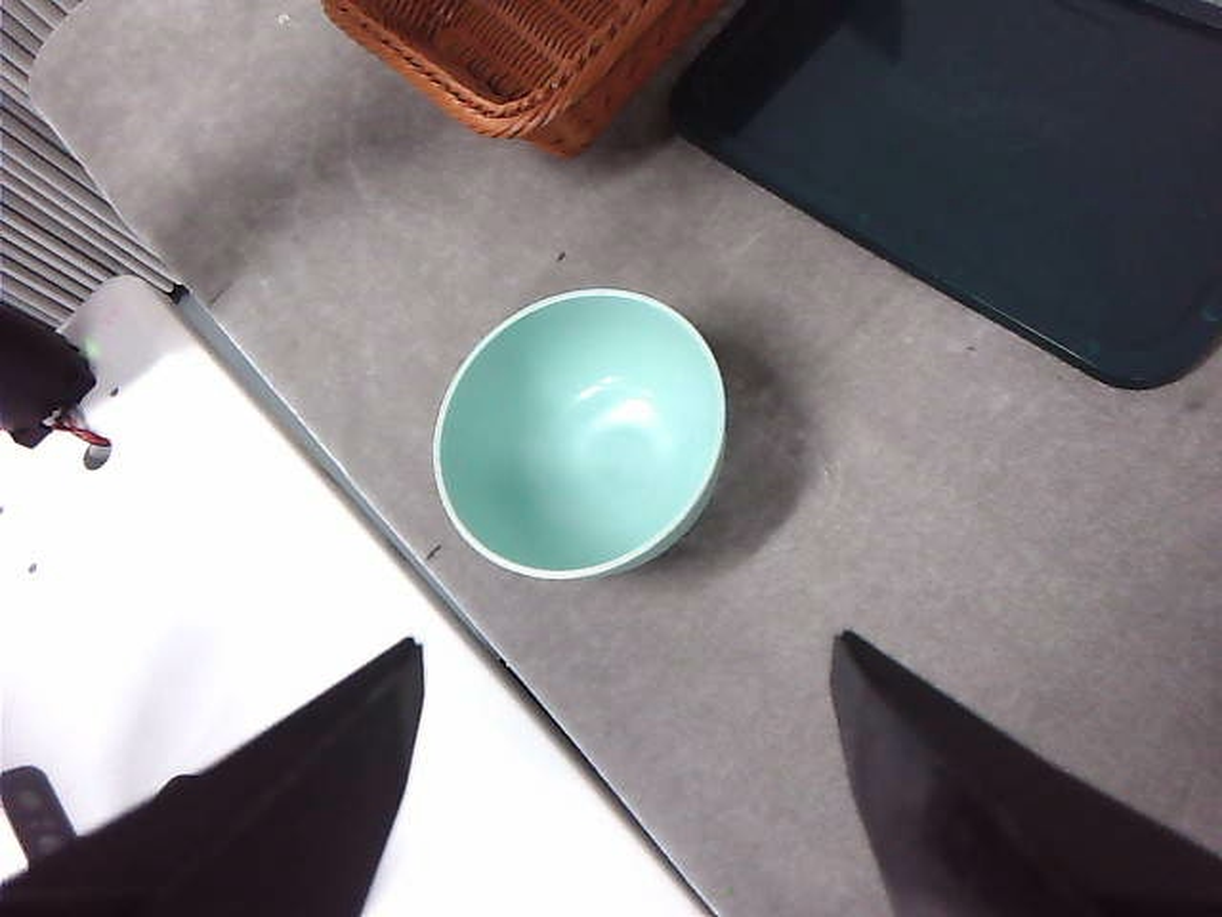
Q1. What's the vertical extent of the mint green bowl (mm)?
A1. About 56 millimeters.

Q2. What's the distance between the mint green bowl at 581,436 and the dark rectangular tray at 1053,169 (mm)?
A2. About 229 millimeters.

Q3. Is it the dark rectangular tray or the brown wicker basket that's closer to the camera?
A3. The dark rectangular tray.

